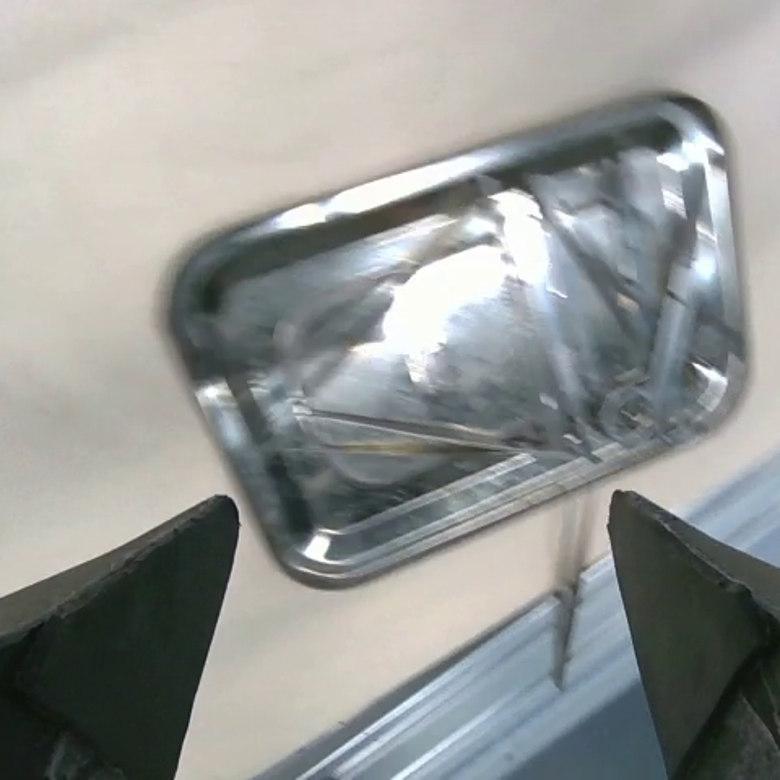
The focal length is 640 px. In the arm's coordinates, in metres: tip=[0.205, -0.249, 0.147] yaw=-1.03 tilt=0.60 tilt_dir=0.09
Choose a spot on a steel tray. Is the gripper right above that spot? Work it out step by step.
Steel tray: pixel (433, 345)
Going straight down, the gripper lands at: (346, 362)
Error right in the image ~ 0.037 m
Error up in the image ~ 0.006 m
Image right, in the arm's axes = (cos(yaw), sin(yaw)) = (cos(-1.03), sin(-1.03)) = (0.515, -0.857)
Image up, in the arm's axes = (-sin(yaw), cos(yaw)) = (0.857, 0.515)
Move = error right * image right + error up * image up = 0.037 * (0.515, -0.857) + 0.006 * (0.857, 0.515) = (0.024, -0.029) m
Goal = tip + move = (0.205, -0.249) + (0.024, -0.029) = (0.229, -0.278) m
Distance to move = sqrt(0.024**2 + (-0.029)**2) = 0.038 m
Lined up (within 0.02 m)? 0.038 >= 0.02, so no
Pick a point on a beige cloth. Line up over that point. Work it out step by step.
Beige cloth: pixel (103, 130)
Going straight down, the gripper lands at: (346, 362)
Error right in the image ~ -0.081 m
Error up in the image ~ 0.088 m
Image right, in the arm's axes = (cos(yaw), sin(yaw)) = (cos(-1.03), sin(-1.03)) = (0.515, -0.857)
Image up, in the arm's axes = (-sin(yaw), cos(yaw)) = (0.857, 0.515)
Move = error right * image right + error up * image up = -0.081 * (0.515, -0.857) + 0.088 * (0.857, 0.515) = (0.034, 0.115) m
Goal = tip + move = (0.205, -0.249) + (0.034, 0.115) = (0.239, -0.134) m
Distance to move = sqrt(0.034**2 + 0.115**2) = 0.120 m
Lined up already (within 0.02 m)? 0.120 >= 0.02, so no
